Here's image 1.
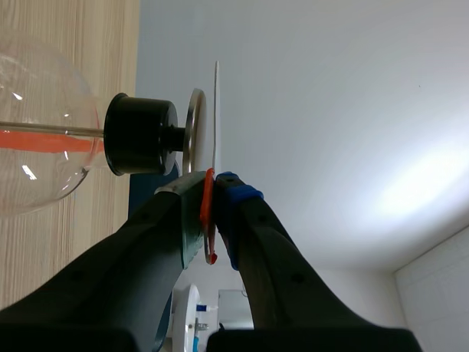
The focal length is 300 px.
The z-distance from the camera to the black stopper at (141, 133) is 13.2 cm.
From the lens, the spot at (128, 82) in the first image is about 48.3 cm away.
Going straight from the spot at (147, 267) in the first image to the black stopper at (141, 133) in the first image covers 7.0 cm.
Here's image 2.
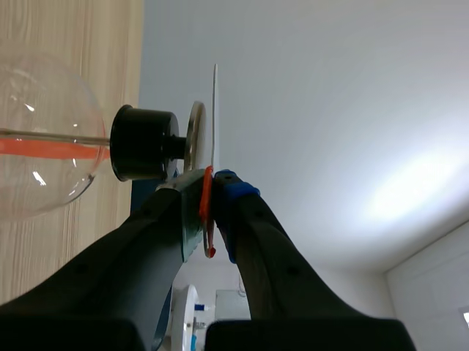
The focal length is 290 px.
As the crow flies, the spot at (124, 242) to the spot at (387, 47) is 117.0 cm.
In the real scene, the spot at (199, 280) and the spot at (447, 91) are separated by 240.5 cm, point to point.
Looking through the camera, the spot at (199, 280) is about 272.4 cm away.
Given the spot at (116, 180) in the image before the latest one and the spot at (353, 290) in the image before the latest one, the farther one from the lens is the spot at (353, 290) in the image before the latest one.
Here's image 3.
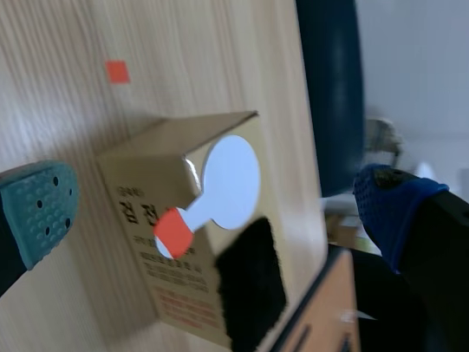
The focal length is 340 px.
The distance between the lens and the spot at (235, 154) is 25.5 cm.
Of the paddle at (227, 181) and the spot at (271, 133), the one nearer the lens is the paddle at (227, 181).
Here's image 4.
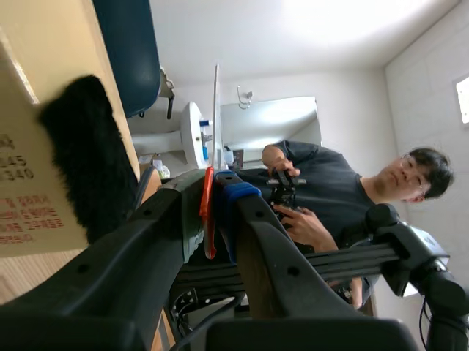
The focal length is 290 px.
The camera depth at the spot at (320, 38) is 217.8 cm.
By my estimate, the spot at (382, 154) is 273.1 cm from the camera.
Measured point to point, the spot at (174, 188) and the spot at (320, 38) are 241.1 cm apart.
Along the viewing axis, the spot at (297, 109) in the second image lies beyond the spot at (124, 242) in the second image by 114.9 cm.
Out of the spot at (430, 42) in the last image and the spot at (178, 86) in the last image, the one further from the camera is the spot at (178, 86) in the last image.
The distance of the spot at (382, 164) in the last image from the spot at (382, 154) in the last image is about 9.2 cm.
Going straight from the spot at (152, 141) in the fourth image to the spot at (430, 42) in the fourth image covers 236.4 cm.
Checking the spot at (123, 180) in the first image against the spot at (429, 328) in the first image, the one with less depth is the spot at (123, 180) in the first image.
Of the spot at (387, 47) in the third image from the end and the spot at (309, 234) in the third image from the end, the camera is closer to the spot at (387, 47) in the third image from the end.
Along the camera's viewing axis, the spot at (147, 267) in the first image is 7.9 cm out.
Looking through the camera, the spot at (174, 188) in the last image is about 10.5 cm away.
